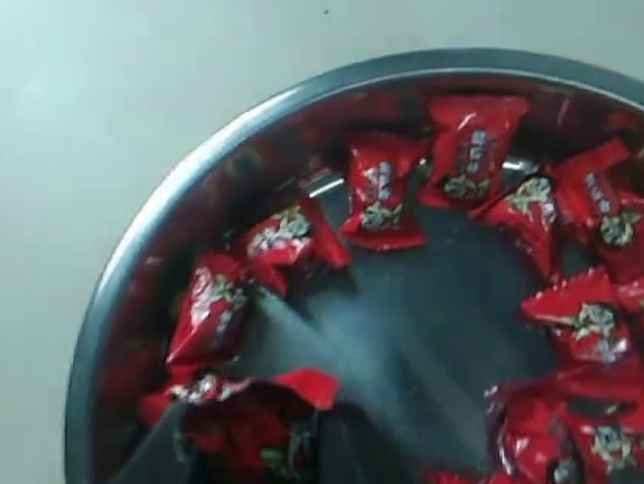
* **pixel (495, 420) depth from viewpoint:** 9.9 in
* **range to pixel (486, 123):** 9.7 in
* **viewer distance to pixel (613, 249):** 9.8 in
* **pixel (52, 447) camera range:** 10.3 in
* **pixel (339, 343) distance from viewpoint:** 10.3 in
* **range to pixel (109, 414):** 9.1 in
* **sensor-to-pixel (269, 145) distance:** 9.6 in
